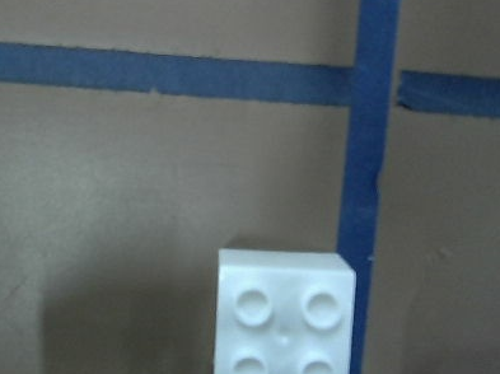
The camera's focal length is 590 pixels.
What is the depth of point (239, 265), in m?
0.145
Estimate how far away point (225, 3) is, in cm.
15.0
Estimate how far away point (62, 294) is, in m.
0.163
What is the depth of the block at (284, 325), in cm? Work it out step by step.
Actual size ~ 3.3 cm
Edge pixels: (217, 322), (352, 329)
Size in the image = sqrt((352 - 217)**2 + (329 - 322)**2) = 135 px
Distance from the camera = focal length * actual size / size in the image = 590 * 3.3 / 135 = 14.4 cm
